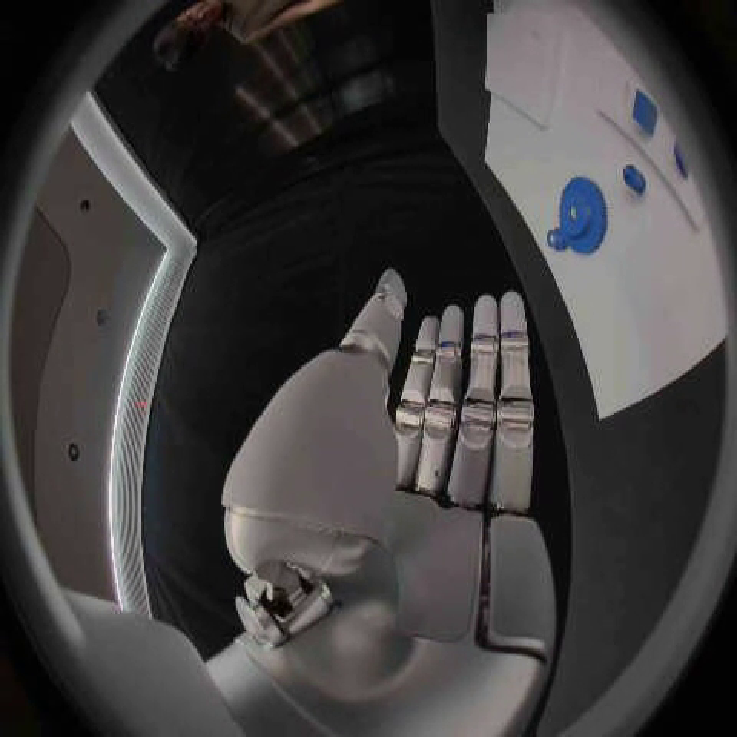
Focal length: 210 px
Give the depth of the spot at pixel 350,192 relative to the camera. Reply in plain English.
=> In this image, the depth of the spot at pixel 350,192 is roughly 955 millimetres.
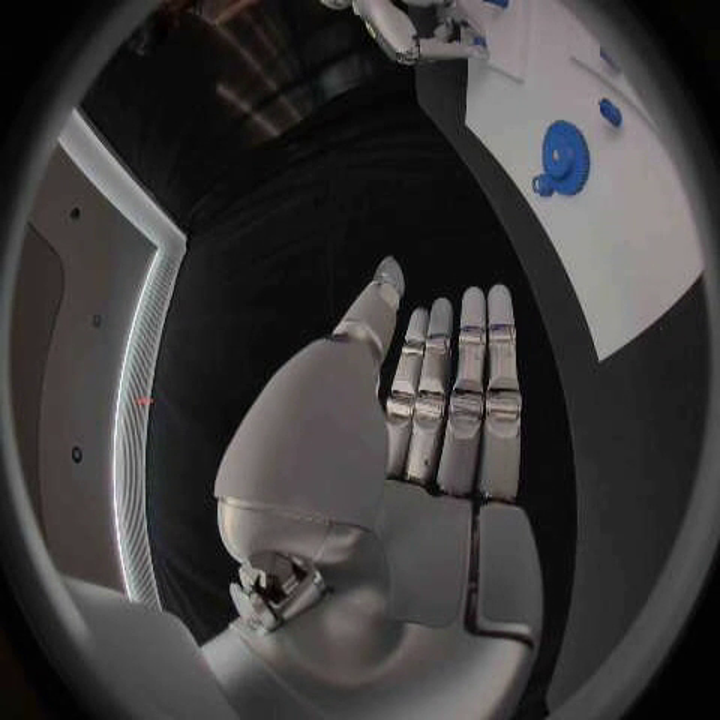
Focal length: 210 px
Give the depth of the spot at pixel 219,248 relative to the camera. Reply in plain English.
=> In this image, the depth of the spot at pixel 219,248 is roughly 1084 millimetres.
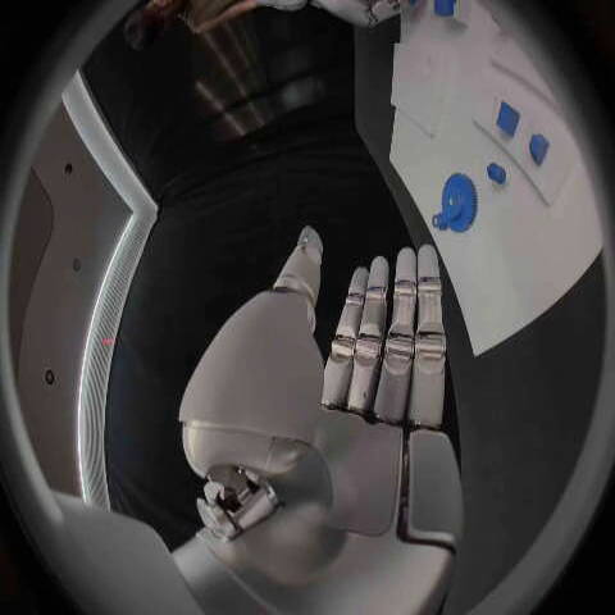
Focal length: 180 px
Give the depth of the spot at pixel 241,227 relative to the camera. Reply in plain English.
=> In this image, the depth of the spot at pixel 241,227 is roughly 938 millimetres.
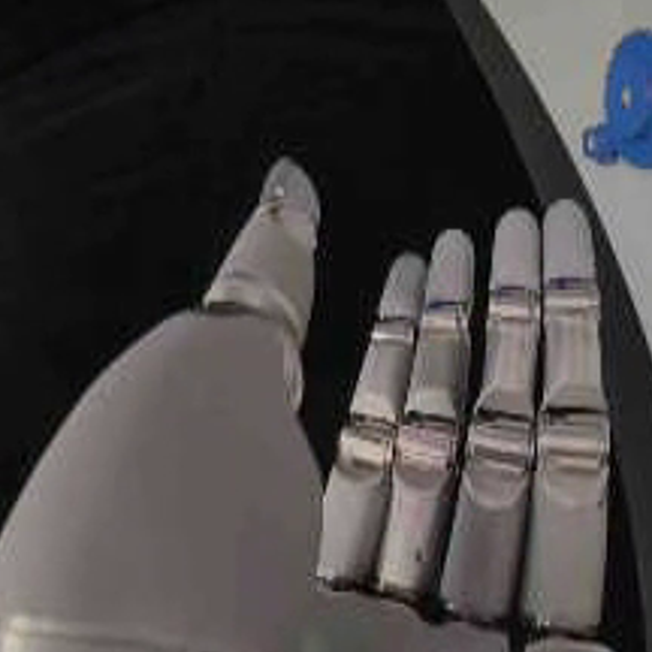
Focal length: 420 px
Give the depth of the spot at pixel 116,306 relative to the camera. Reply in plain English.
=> In this image, the depth of the spot at pixel 116,306 is roughly 777 millimetres.
